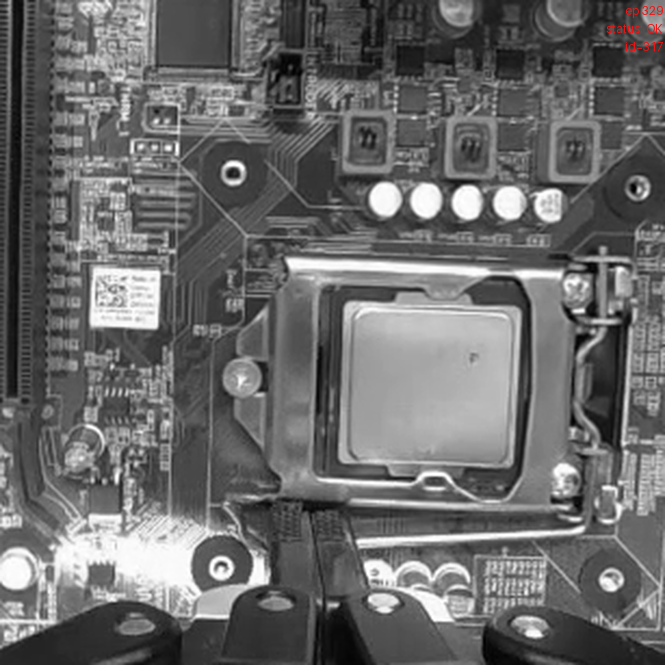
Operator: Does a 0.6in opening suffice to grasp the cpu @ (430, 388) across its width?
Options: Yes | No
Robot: No
